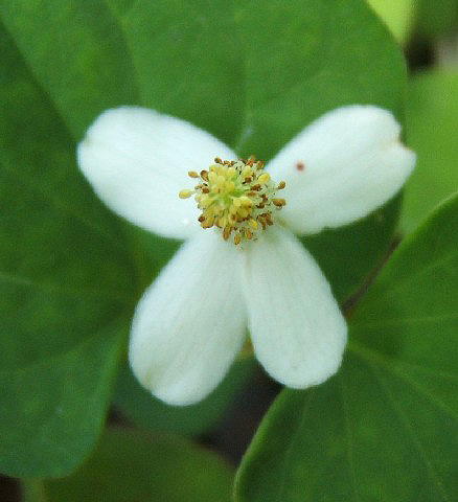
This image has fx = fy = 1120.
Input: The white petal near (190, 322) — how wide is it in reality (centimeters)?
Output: 0.8 centimeters
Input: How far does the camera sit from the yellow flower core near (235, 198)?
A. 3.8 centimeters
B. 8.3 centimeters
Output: B. 8.3 centimeters
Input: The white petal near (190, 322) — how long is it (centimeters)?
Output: 1.3 centimeters
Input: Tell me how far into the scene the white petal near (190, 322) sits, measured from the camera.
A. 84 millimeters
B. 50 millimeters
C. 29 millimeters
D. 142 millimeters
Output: A. 84 millimeters
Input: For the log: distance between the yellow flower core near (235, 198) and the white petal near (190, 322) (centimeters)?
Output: 1.0 centimeters
